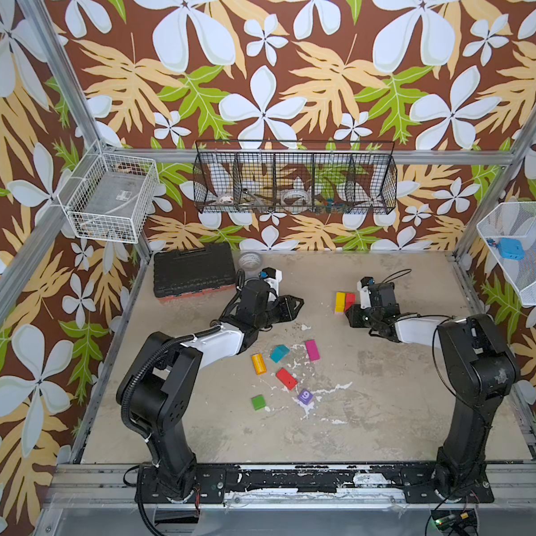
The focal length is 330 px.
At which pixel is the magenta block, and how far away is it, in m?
(310, 345), 0.992 m
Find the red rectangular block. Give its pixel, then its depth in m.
(283, 374), 0.938 m
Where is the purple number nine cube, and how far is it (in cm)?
(305, 396), 87.6 cm
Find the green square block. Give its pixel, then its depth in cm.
(258, 401), 88.0 cm
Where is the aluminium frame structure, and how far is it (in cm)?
(55, 515), 72.8 cm
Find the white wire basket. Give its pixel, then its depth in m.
(110, 195), 0.875 m
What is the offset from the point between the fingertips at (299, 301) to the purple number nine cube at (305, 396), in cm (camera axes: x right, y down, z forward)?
1.4, 25.2, -4.8
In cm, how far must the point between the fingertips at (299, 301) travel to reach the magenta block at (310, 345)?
15.6
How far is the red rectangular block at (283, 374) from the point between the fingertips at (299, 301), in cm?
21.6
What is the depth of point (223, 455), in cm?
80.1
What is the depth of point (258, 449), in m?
0.811
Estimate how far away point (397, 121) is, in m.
0.889
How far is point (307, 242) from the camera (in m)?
1.241
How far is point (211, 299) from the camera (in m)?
1.105
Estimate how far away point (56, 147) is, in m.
0.781
